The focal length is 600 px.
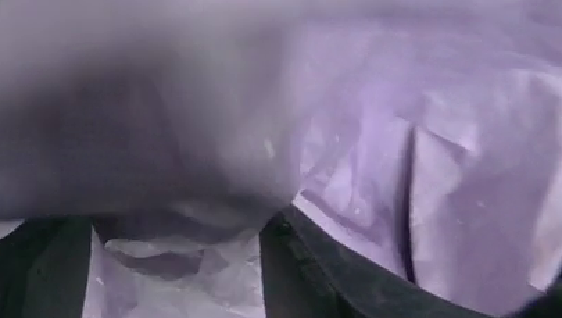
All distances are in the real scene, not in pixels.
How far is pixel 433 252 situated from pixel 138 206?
98mm

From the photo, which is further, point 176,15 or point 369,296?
point 176,15

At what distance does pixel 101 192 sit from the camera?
12.9cm

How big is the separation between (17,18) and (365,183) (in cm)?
11.3

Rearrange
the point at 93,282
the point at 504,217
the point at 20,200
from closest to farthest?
the point at 20,200 → the point at 93,282 → the point at 504,217

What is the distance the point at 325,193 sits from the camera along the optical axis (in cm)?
17.5

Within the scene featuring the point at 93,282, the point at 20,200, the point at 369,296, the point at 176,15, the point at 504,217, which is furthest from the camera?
the point at 504,217

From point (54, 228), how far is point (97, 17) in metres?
0.040

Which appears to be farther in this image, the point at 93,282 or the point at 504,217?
the point at 504,217

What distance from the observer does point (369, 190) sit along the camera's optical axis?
0.183 m

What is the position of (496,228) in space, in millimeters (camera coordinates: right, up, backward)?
(60, -19, -184)

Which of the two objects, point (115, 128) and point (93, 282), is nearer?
point (115, 128)

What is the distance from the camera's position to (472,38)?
0.142 metres

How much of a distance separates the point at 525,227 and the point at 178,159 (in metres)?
0.105

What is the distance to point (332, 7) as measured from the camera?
11.3 centimetres

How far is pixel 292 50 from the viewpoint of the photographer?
0.120 metres

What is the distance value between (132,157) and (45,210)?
0.97 inches

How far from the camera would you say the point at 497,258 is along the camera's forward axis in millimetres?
187

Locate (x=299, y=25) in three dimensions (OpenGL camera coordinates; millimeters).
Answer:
(3, 25, -115)

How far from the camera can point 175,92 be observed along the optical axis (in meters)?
0.117

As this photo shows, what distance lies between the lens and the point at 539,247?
0.595ft

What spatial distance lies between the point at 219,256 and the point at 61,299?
1.98 inches

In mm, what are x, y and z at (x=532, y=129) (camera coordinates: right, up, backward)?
(65, 8, -170)
